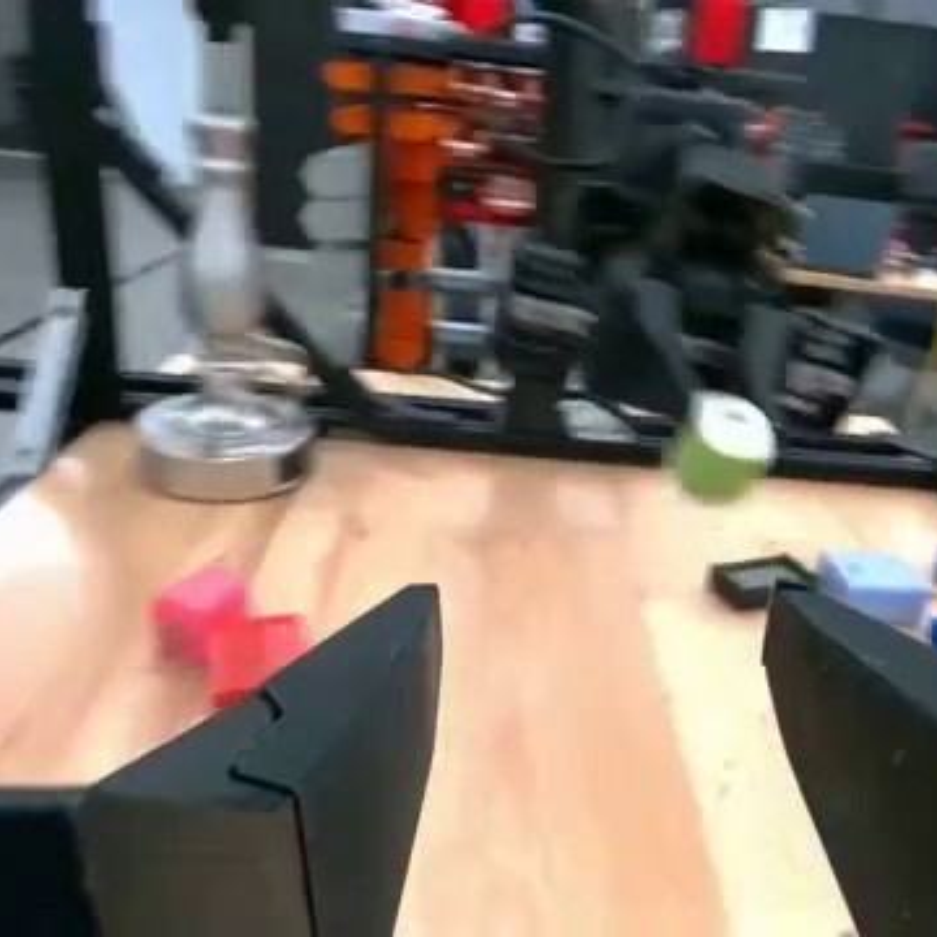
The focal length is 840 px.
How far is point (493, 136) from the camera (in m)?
2.26
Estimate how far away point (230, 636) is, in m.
0.39
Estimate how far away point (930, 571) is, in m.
0.58
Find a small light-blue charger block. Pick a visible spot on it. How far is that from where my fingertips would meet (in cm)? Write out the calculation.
Where the fingertips would meet: at (600, 614), depth ≈ 10.9 cm
Small light-blue charger block: at (865, 581), depth ≈ 50.3 cm
Ahead = object depth - fingertip depth = 50.3 - 10.9 = 39.4 cm
Right of the fingertips ≈ 19.8 cm
Down from the fingertips ≈ 4.8 cm
Distance = sqrt(ahead^2 + right^2 + down^2) = sqrt(39.4^2 + 19.8^2 + 4.8^2) = 44.4 cm
